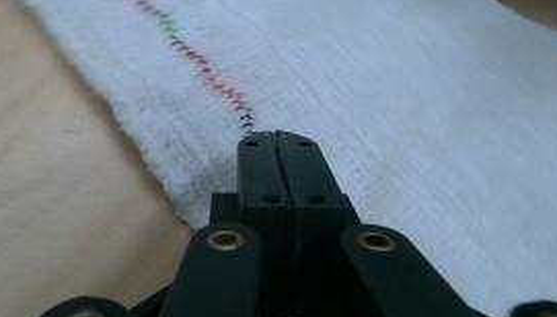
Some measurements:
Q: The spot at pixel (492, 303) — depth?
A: It's 10.6cm away.
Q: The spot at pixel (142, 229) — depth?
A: It's 10.4cm away.
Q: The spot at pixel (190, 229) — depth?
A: It's 10.0cm away.
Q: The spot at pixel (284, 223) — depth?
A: It's 7.5cm away.
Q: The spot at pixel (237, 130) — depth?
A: It's 10.4cm away.
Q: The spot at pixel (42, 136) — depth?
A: It's 10.6cm away.
